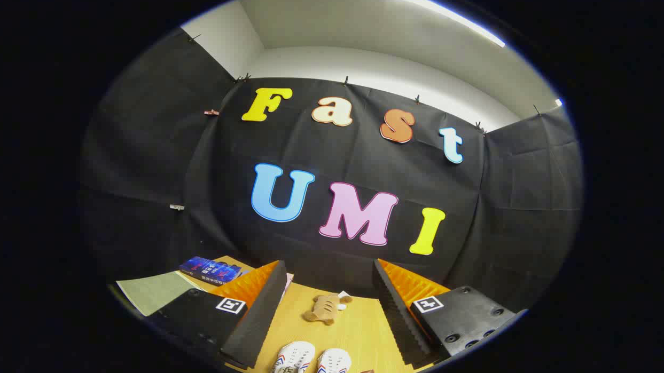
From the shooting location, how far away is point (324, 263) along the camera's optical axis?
0.826m

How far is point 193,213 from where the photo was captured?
0.915m

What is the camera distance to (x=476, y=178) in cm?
85.9

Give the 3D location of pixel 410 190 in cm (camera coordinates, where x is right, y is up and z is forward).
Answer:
(42.2, -2.4, 87.7)

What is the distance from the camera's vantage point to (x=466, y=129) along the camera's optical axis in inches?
35.58

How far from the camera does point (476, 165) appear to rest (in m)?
0.869

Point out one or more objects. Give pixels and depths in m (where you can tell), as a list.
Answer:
- blue book (209, 270): 0.534 m
- tan plush toy (326, 308): 0.493 m
- light wooden tabletop (360, 330)
- pale green sheet (154, 291)

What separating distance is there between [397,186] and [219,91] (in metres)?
1.558

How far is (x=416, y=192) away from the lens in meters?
0.874

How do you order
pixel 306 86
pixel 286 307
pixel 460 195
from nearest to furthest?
pixel 286 307, pixel 460 195, pixel 306 86

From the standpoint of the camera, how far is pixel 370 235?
0.846m

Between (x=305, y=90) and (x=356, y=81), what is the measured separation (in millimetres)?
369

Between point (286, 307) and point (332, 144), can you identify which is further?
point (332, 144)

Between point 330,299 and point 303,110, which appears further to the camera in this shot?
point 303,110

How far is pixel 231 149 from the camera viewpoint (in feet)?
3.296

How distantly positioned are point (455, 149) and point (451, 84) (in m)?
0.787

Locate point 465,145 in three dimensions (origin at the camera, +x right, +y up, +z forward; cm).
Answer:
(88.5, 32.6, 89.3)

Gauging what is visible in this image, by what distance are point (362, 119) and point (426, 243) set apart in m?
0.893
